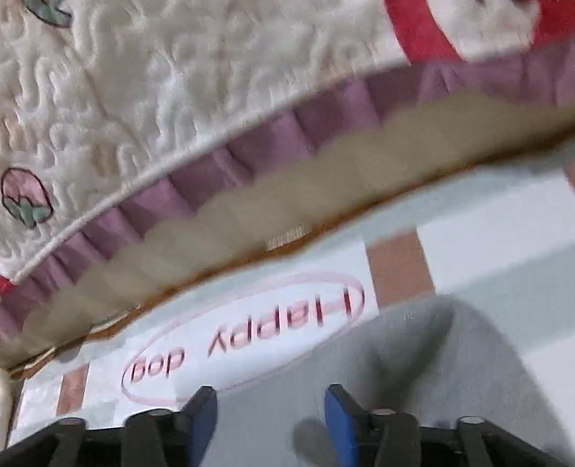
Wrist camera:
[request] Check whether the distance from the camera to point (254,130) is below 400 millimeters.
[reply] yes
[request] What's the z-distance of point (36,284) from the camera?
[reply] 415 millimeters
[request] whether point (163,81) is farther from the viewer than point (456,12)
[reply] yes
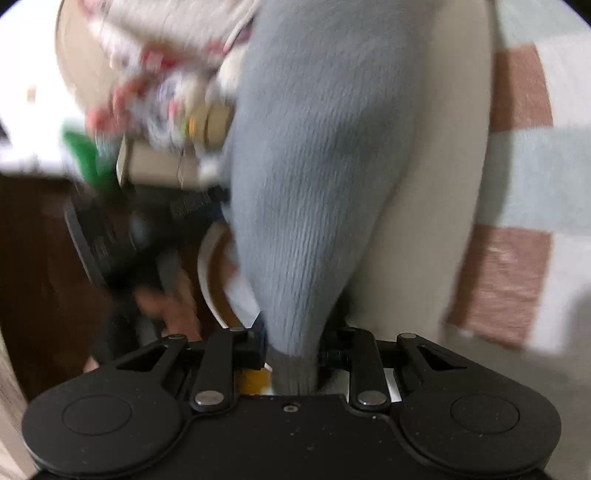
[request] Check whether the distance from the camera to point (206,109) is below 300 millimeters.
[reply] no
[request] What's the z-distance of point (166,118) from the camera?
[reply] 448 millimeters
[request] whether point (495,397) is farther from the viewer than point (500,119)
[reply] no
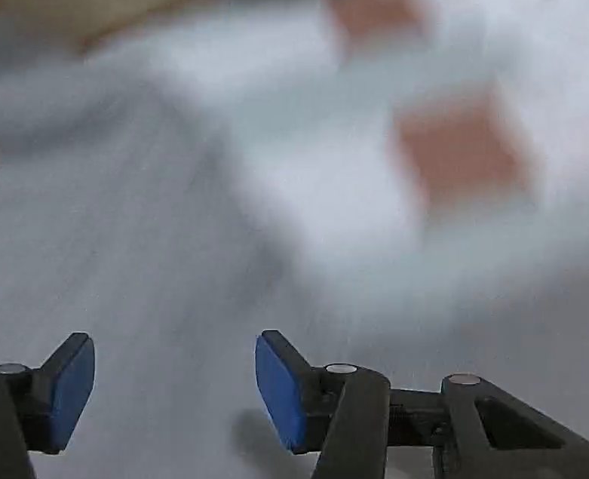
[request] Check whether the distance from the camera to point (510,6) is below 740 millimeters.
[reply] yes
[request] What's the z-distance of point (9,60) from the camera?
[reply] 390 millimeters
